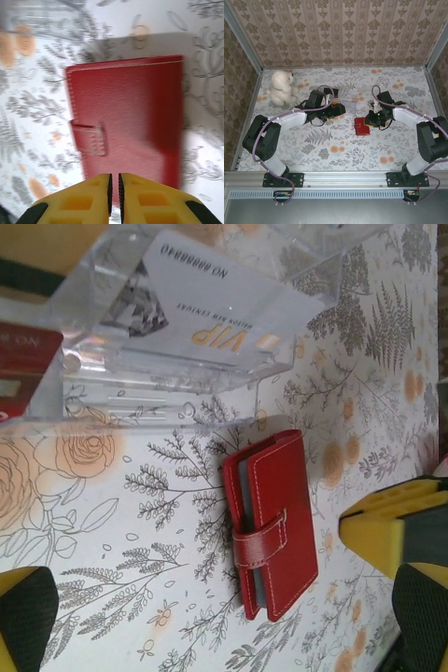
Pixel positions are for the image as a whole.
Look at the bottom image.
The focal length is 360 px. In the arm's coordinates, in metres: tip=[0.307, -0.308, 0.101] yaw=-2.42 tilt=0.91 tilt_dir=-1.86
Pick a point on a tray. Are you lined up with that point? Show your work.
Tray: pixel (103, 397)
Spot straight below the gripper: (76, 530)
Offset right in the image: about 0.012 m
Offset up in the image: about 0.056 m
Image right, in the arm's axes = (cos(yaw), sin(yaw)) = (cos(-2.42), sin(-2.42)) = (-0.751, -0.661)
Image up, in the arm's axes = (-sin(yaw), cos(yaw)) = (0.661, -0.751)
Move = offset right * image right + offset up * image up = 0.012 * (-0.751, -0.661) + 0.056 * (0.661, -0.751) = (0.028, -0.050) m
Target = tip + move = (0.307, -0.308) + (0.028, -0.050) = (0.335, -0.358) m
Distance to move = sqrt(0.028^2 + (-0.050)^2) = 0.057 m
Lined up (within 0.02 m)? 0.057 >= 0.02, so no
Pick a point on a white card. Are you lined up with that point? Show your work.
White card: pixel (206, 327)
Spot straight below the gripper: (76, 530)
Offset right in the image: about 0.028 m
Offset up in the image: about 0.078 m
Image right, in the arm's axes = (cos(yaw), sin(yaw)) = (cos(-2.42), sin(-2.42)) = (-0.751, -0.661)
Image up, in the arm's axes = (-sin(yaw), cos(yaw)) = (0.661, -0.751)
Move = offset right * image right + offset up * image up = 0.028 * (-0.751, -0.661) + 0.078 * (0.661, -0.751) = (0.031, -0.077) m
Target = tip + move = (0.307, -0.308) + (0.031, -0.077) = (0.338, -0.385) m
Distance to move = sqrt(0.031^2 + (-0.077)^2) = 0.083 m
Lined up (within 0.02 m)? 0.083 >= 0.02, so no
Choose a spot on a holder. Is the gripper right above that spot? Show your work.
Holder: pixel (270, 522)
Spot straight below the gripper: (76, 530)
Offset right in the image: about 0.103 m
Offset up in the image: about -0.010 m, ignoring height (the point only appears above the landing spot because of the viewpoint)
Image right, in the arm's axes = (cos(yaw), sin(yaw)) = (cos(-2.42), sin(-2.42)) = (-0.751, -0.661)
Image up, in the arm's axes = (-sin(yaw), cos(yaw)) = (0.661, -0.751)
Move = offset right * image right + offset up * image up = 0.103 * (-0.751, -0.661) + (-0.010) * (0.661, -0.751) = (-0.084, -0.061) m
Target = tip + move = (0.307, -0.308) + (-0.084, -0.061) = (0.223, -0.369) m
Distance to move = sqrt((-0.084)^2 + (-0.061)^2) = 0.104 m
Lined up (within 0.02 m)? 0.104 >= 0.02, so no
